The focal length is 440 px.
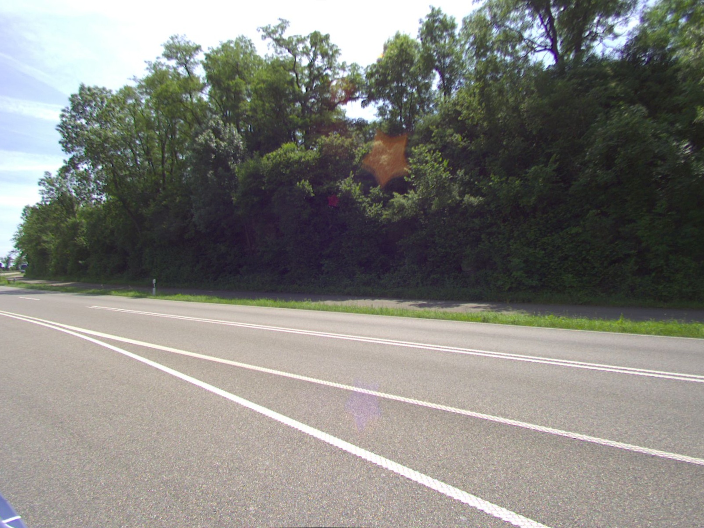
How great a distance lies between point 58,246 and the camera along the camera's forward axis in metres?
63.1

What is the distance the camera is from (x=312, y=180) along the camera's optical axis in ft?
85.3

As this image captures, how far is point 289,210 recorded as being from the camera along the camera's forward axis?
1058 inches

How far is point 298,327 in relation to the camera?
36.8 feet

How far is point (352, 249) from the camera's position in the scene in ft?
84.4

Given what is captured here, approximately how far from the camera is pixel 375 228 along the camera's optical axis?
78.7ft

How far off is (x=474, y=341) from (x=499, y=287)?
11.3 meters

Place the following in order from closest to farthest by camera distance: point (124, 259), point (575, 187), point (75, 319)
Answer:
point (75, 319)
point (575, 187)
point (124, 259)

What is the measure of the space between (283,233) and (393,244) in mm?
10336

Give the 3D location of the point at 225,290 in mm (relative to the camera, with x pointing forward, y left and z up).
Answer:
(30514, 8945, -1814)

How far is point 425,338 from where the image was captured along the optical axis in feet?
29.9

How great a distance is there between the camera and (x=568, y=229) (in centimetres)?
1794

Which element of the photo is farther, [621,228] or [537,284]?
[621,228]

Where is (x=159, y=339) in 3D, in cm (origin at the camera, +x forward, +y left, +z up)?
(935, 421, -161)

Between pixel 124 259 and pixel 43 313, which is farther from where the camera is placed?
pixel 124 259

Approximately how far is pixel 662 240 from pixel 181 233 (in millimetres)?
30884

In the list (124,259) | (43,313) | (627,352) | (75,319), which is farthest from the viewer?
(124,259)

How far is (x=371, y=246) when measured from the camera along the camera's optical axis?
957 inches

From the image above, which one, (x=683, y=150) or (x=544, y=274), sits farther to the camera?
(x=544, y=274)

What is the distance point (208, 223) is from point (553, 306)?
73.5ft

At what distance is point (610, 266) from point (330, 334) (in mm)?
12956

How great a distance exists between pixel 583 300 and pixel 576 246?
85.2 inches

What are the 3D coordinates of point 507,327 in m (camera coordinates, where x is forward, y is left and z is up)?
(10.81, -3.70, -1.47)
